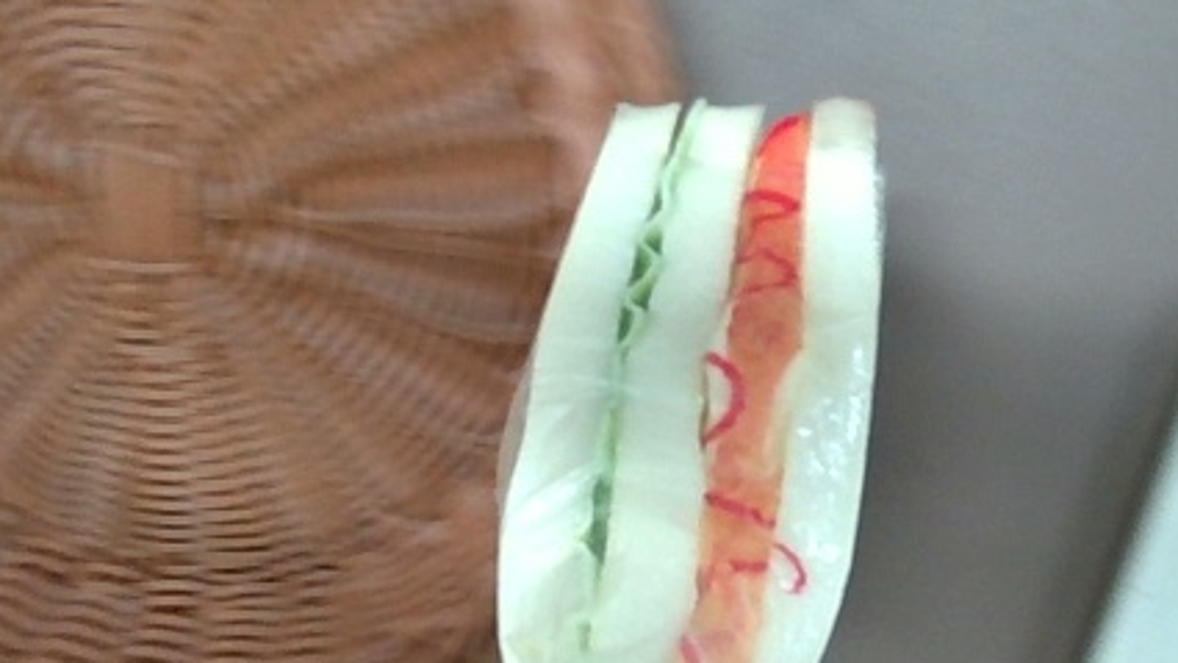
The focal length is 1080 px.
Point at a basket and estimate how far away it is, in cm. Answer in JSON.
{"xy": [148, 245], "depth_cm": 29.1}
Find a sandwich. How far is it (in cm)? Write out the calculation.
Pixel: (697, 472)
Edge pixels: (496, 565), (838, 602)
Span in the image = √((838 − 496)² + (602 − 565)²) = 344 px
True span ≈ 4.4 cm
Depth = focal length × true span / span in the image = 1080 × 4.4 / 344 = 13.8 cm
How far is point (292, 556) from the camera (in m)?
0.315
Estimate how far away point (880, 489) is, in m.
0.304
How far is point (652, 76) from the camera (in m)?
0.223
